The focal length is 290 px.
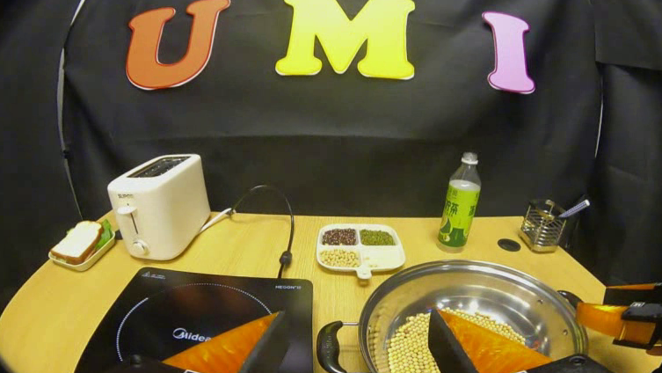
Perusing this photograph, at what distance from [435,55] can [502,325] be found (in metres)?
0.670

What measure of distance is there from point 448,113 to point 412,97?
10.6 cm

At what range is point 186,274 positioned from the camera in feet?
1.102

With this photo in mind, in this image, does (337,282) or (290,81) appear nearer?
(337,282)

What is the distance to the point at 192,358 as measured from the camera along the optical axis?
0.280 ft

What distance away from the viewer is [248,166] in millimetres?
697

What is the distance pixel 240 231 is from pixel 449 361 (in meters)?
0.524

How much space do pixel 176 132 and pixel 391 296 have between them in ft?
2.214

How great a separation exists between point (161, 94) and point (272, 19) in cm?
35.7

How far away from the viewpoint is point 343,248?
48.6 centimetres

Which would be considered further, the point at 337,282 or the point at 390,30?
the point at 390,30

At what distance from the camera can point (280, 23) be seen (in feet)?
1.914

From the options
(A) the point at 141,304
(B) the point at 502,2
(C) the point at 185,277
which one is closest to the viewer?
(A) the point at 141,304

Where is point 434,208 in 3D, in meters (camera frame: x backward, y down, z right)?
(-0.731, 0.069, 0.283)

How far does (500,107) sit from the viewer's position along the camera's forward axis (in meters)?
0.634

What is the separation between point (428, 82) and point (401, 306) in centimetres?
58.7

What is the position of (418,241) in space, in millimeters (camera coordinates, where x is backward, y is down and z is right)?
(-534, 125, 173)

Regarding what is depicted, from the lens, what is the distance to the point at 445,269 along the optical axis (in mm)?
315

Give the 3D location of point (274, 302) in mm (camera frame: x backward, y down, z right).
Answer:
(-304, 154, -70)

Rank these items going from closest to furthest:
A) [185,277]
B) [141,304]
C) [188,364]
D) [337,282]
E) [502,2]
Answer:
[188,364] < [141,304] < [185,277] < [337,282] < [502,2]

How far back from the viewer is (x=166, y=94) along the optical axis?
2.029 ft

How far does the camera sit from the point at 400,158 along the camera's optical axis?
0.690 m

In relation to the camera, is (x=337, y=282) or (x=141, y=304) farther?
(x=337, y=282)
